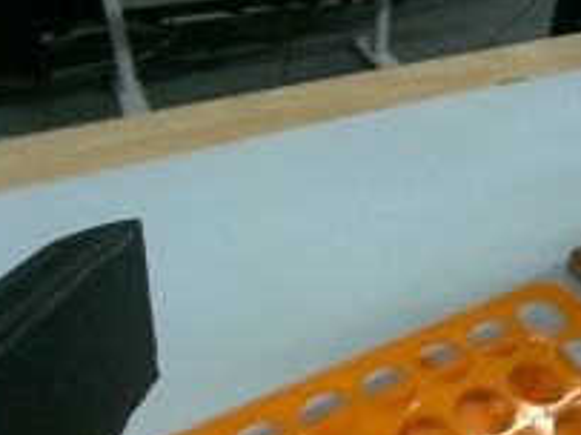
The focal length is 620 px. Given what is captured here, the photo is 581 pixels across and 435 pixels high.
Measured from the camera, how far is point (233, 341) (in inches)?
11.27

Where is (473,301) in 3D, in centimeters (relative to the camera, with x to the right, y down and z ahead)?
(9.0, 4.2, 29.6)

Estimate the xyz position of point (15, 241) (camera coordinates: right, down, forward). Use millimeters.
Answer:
(-141, 13, 349)

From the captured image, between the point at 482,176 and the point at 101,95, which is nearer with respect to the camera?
the point at 482,176

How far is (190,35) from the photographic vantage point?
2.164 m

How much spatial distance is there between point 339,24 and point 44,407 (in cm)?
231.0

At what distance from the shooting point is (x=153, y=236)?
13.65 inches

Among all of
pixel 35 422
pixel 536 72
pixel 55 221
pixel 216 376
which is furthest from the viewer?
pixel 536 72

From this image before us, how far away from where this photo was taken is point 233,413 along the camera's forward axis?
0.198m

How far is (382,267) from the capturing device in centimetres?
31.9

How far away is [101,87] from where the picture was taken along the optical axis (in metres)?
1.909

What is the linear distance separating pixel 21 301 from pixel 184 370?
21.3 cm

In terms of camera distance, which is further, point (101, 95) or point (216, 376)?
point (101, 95)

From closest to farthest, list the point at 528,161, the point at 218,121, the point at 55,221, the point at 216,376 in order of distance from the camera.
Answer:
the point at 216,376, the point at 55,221, the point at 528,161, the point at 218,121

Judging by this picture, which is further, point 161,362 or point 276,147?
point 276,147

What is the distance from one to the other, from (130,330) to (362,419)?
5.02 inches

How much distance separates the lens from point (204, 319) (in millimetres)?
298

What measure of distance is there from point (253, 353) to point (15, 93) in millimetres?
1815

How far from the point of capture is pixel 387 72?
1.785 feet

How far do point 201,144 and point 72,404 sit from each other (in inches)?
15.43

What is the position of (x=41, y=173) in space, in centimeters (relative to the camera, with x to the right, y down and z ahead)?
(-15.9, -2.9, 43.2)

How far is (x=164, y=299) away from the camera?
30.9 cm

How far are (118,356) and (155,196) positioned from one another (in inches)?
11.84
